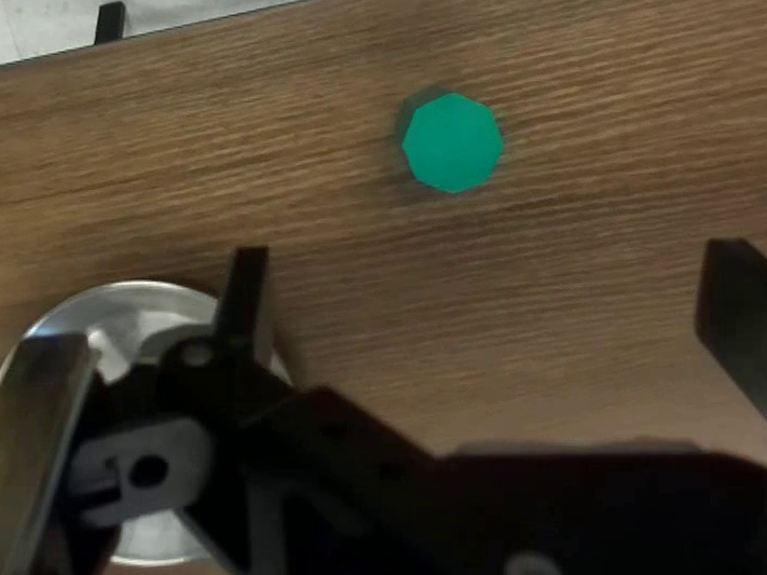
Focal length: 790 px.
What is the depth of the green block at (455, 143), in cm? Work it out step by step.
True size ≈ 4.3 cm
Endpoints: (399, 125), (499, 158)
Apparent size = √((499 - 399)² + (158 - 125)²) = 105 px
Distance = focal length · true size / apparent size = 790 · 4.3 / 105 = 32.4 cm
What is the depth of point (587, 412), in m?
0.385
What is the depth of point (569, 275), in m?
0.375
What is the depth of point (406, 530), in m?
0.077
